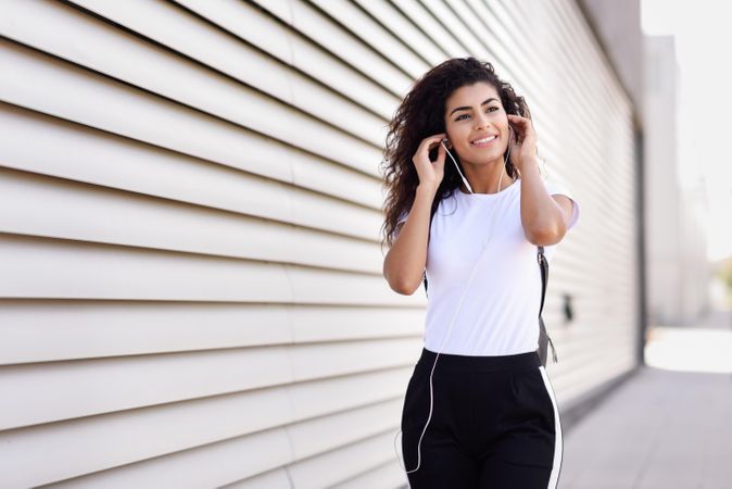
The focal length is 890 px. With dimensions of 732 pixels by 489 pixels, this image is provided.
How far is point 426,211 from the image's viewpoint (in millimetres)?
2400

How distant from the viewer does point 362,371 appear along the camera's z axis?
3922 millimetres

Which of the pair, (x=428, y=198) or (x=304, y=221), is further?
(x=304, y=221)

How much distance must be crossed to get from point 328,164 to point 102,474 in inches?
68.1

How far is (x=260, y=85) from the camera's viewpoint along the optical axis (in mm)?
2998

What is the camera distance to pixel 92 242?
7.11ft

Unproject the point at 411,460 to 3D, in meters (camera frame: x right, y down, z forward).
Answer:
(0.12, 0.56, 2.33)

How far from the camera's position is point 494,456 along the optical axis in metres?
2.23

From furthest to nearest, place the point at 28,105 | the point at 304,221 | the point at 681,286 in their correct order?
the point at 681,286
the point at 304,221
the point at 28,105

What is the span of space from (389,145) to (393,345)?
63.2 inches

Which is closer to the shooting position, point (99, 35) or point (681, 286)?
point (99, 35)

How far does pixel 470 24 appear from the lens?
18.4ft

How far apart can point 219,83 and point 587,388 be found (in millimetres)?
7912

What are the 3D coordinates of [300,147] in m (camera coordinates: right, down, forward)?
(-0.24, -0.36, 3.32)

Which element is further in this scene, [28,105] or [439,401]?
[439,401]

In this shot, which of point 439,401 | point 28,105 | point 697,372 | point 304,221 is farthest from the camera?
point 697,372

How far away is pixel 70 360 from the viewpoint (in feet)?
6.80

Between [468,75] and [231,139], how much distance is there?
777 millimetres

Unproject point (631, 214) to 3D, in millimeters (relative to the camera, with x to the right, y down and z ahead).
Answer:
(4599, -517, 15461)

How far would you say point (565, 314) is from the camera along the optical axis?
8.62 metres

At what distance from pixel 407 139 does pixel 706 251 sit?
7113 cm

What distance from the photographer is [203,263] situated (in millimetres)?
2688

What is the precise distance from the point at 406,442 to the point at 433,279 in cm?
45
